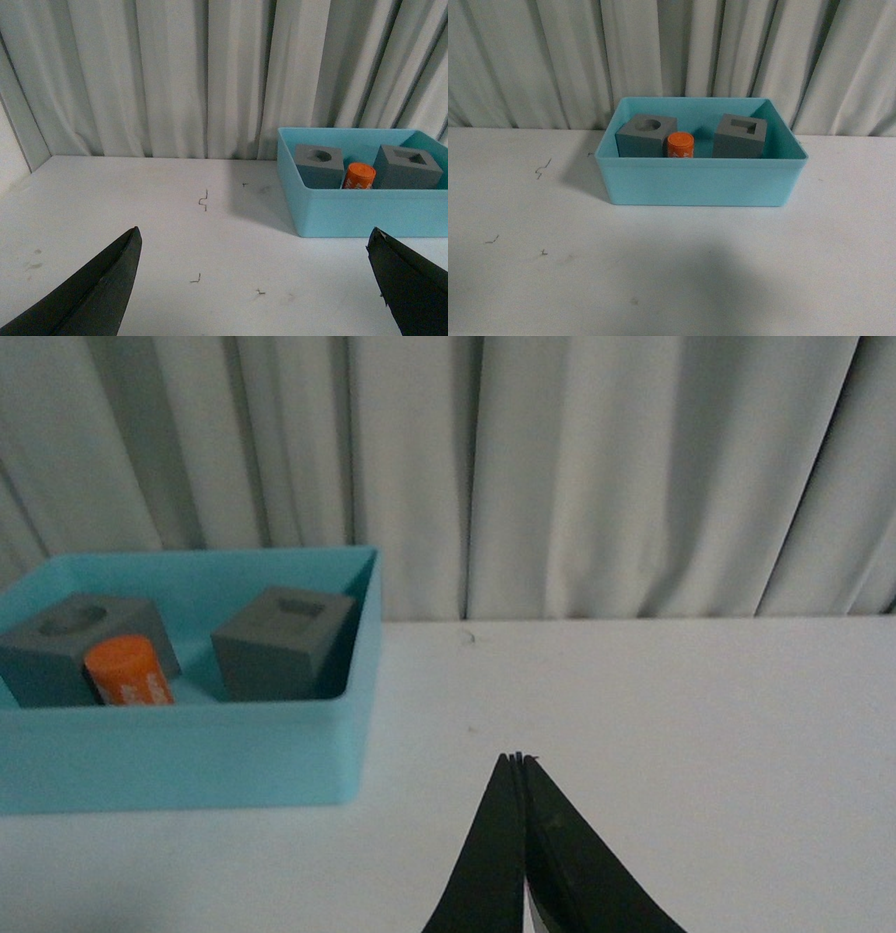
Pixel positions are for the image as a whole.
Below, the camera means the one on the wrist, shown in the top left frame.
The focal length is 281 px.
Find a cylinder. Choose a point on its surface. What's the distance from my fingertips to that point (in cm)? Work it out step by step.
Where the fingertips would meet: pixel (248, 230), depth ≈ 10.2 cm
Cylinder: pixel (359, 175), depth ≈ 48.6 cm
Ahead = object depth - fingertip depth = 48.6 - 10.2 = 38.4 cm
Right of the fingertips ≈ 22.8 cm
Down from the fingertips ≈ -1.6 cm
Distance = √(ahead² + right² + down²) = √(38.4² + 22.8² + (-1.6)²) = 44.7 cm
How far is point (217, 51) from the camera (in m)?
0.527
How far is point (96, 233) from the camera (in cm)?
46.5
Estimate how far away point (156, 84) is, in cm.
56.8
